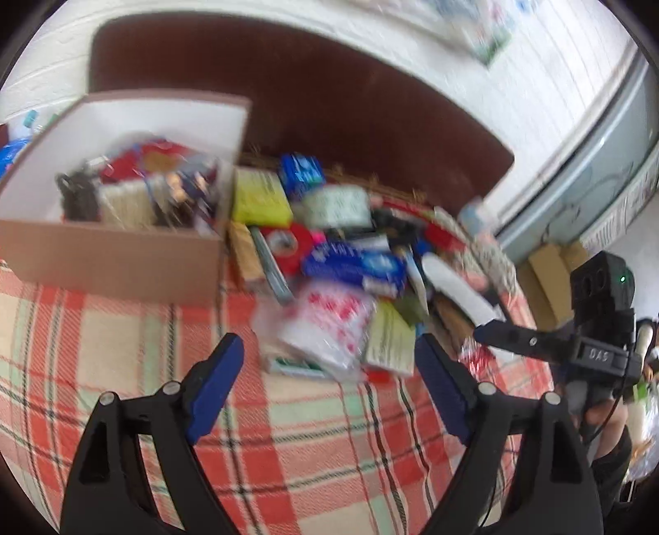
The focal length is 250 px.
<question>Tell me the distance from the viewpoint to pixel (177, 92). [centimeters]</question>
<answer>24.4</answer>
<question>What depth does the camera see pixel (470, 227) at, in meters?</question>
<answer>0.510</answer>
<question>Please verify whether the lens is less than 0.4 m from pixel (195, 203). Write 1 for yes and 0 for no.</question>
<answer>1</answer>
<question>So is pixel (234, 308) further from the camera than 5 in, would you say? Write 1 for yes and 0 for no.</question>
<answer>1</answer>
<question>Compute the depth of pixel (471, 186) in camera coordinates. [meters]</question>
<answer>0.502</answer>
